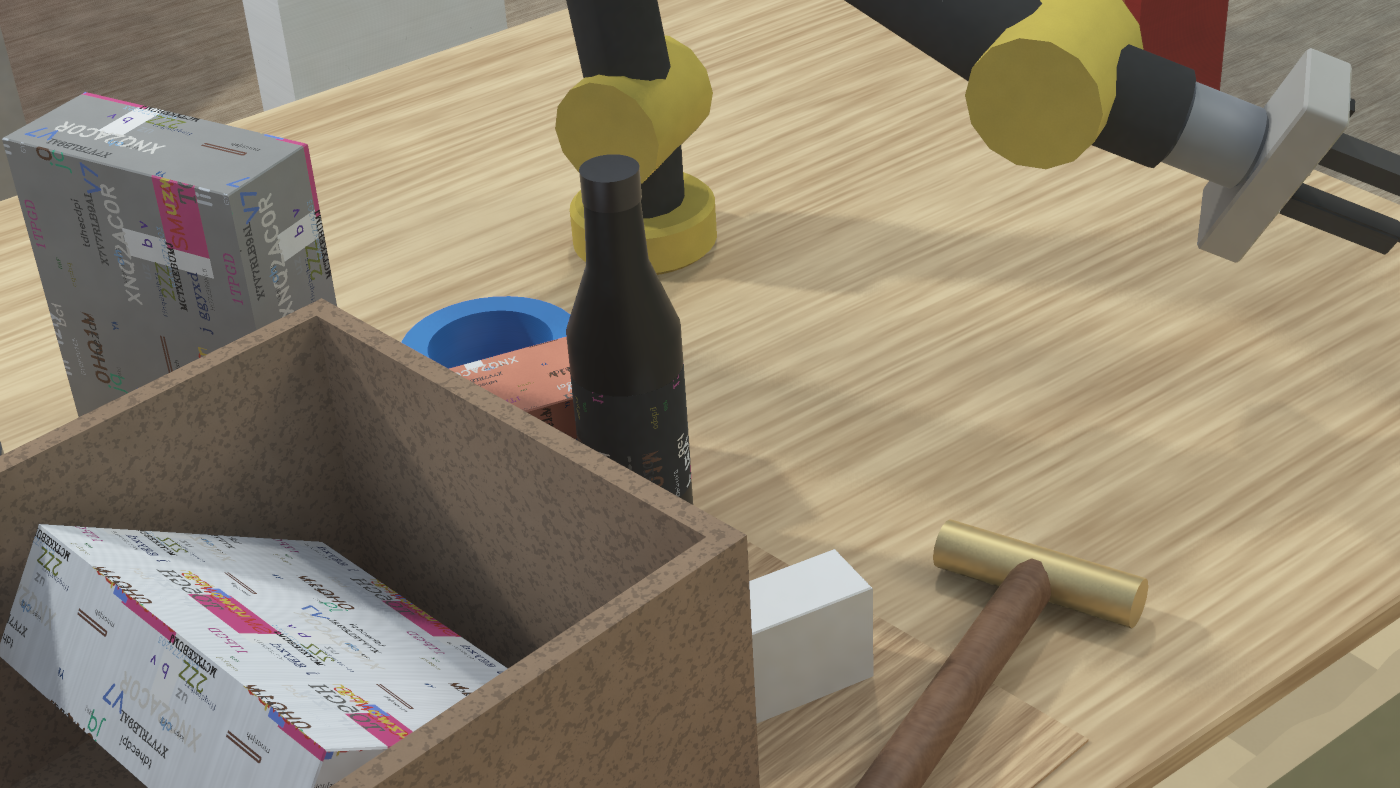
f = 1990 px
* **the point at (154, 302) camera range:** 108.8 cm
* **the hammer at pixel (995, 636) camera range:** 99.3 cm
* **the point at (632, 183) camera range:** 98.0 cm
